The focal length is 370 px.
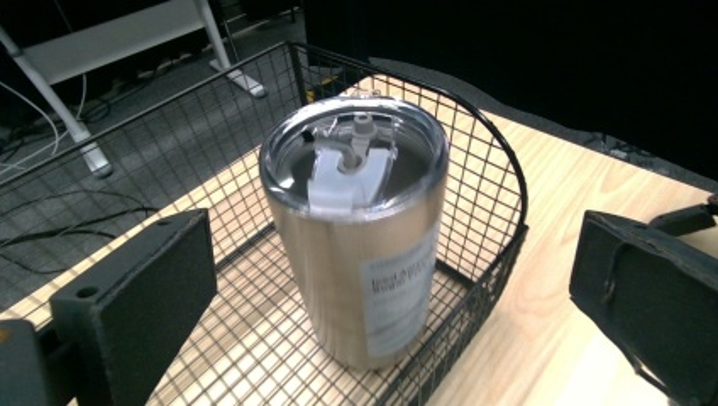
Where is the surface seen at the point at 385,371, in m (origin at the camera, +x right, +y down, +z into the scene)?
(0.019, 0.121, 0.263)

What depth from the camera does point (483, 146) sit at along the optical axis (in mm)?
430

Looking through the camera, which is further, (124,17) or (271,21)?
(271,21)

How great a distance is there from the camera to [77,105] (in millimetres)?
1731

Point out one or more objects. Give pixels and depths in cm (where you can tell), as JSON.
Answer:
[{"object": "tumbler", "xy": [359, 235], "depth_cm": 14.9}, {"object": "basket", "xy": [502, 153]}]

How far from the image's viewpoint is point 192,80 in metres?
1.894

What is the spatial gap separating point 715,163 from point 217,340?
1184mm

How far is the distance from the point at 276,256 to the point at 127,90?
1.996m

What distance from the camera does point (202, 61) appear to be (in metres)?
2.020

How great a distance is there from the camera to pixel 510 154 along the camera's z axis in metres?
0.203

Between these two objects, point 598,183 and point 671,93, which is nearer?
point 598,183

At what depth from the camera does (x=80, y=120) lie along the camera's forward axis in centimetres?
165.9

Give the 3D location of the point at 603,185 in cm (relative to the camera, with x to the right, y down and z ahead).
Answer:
(25.0, -1.9, 37.3)

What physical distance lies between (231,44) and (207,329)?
1964mm

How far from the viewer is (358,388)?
0.840ft

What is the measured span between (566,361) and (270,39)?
2288mm

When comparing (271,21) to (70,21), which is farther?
(271,21)

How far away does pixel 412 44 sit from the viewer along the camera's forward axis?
134.0cm
